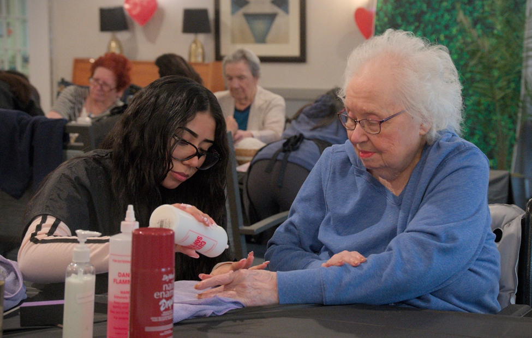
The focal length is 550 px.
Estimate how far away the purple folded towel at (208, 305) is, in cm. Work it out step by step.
Edges: (172, 319), (244, 306)
Real size ≈ 15.0 cm
Apparent size = sqrt((244 - 172)^2 + (319 - 306)^2) = 73 px
Depth = focal length * real size / apparent size = 550 * 15.0 / 73 = 113.0 cm
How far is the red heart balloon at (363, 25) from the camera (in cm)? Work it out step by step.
Edges: (366, 8), (364, 38)
Real size ≈ 31.8 cm
Apparent size = sqrt((366 - 364)^2 + (38 - 8)^2) = 30 px
Depth = focal length * real size / apparent size = 550 * 31.8 / 30 = 583.0 cm
